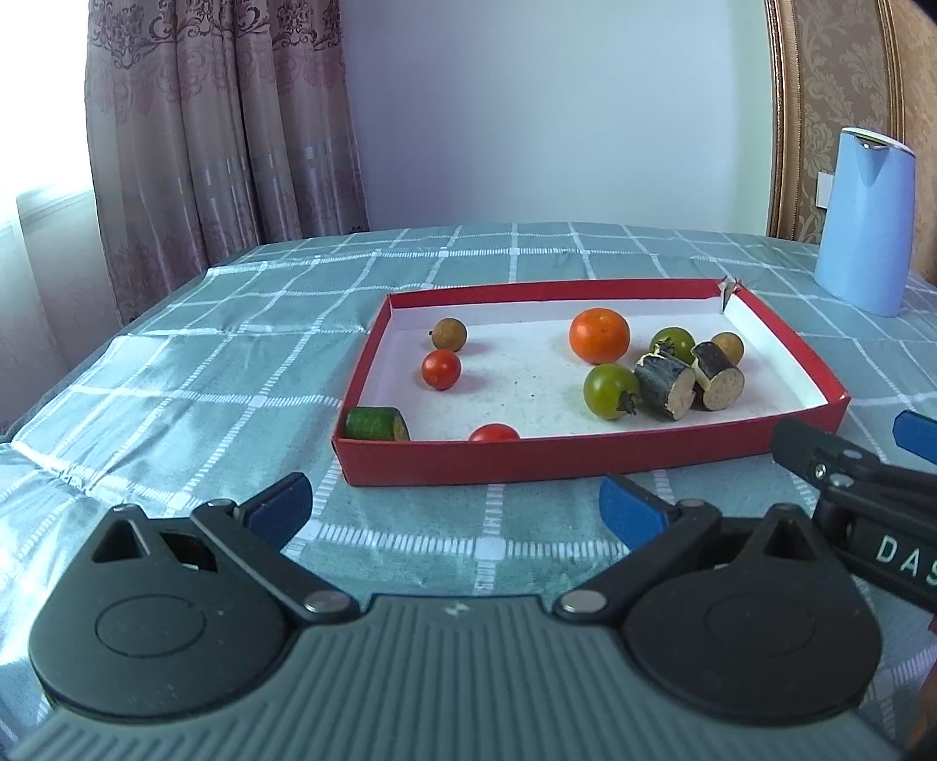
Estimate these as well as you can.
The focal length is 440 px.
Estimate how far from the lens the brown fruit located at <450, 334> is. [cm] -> 32.2 centimeters
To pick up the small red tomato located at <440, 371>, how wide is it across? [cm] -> 2.7 centimeters
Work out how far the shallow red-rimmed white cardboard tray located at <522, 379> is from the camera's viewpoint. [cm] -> 29.6 centimeters
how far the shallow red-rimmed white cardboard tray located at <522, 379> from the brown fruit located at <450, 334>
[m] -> 0.064 meters
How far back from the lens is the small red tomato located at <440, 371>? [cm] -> 28.4 centimeters
